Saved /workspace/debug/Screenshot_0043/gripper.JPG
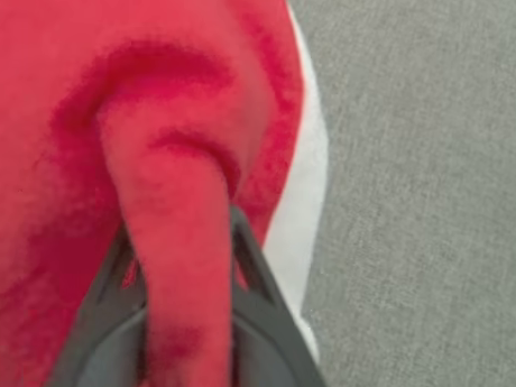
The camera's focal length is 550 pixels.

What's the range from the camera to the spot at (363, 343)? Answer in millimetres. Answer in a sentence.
The distance from the camera to the spot at (363, 343) is 197 mm.
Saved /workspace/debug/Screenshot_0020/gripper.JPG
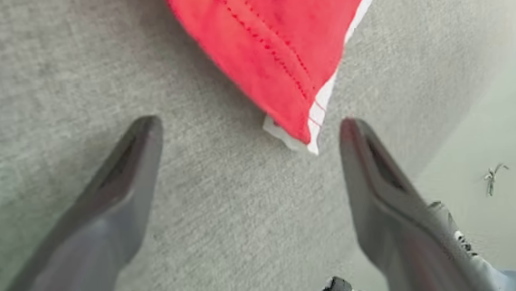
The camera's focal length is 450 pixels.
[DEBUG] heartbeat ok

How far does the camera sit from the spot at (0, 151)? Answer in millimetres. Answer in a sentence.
The estimated depth of the spot at (0, 151) from the camera is 90 mm.
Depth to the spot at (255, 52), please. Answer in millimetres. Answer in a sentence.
The camera is separated from the spot at (255, 52) by 117 mm.
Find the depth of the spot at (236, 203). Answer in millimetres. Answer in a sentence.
The distance between the camera and the spot at (236, 203) comes out to 142 mm.
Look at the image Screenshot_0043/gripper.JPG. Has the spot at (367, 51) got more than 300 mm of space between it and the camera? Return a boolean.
False
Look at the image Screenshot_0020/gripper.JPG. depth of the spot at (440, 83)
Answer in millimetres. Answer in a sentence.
Seen from the camera, the spot at (440, 83) lies at a depth of 273 mm.
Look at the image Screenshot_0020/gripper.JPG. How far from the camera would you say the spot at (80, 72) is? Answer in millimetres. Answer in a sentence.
The camera sees the spot at (80, 72) at a depth of 102 mm.
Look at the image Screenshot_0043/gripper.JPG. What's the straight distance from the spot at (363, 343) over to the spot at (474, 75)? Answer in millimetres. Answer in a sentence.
The direct distance between the spot at (363, 343) and the spot at (474, 75) works out to 144 mm.
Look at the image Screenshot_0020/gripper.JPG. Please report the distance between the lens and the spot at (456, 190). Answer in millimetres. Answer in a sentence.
Judging by eye, the spot at (456, 190) is 1156 mm from the camera.
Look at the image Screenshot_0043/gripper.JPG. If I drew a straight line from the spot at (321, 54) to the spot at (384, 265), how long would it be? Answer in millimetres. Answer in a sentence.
A string stretched from the spot at (321, 54) to the spot at (384, 265) would measure 99 mm.
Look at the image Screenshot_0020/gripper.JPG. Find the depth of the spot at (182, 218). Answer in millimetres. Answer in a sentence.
The spot at (182, 218) lies at roughly 126 mm from the camera.
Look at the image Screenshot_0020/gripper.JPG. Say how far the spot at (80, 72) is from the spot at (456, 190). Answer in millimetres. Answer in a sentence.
Going straight from the spot at (80, 72) to the spot at (456, 190) covers 1192 mm.
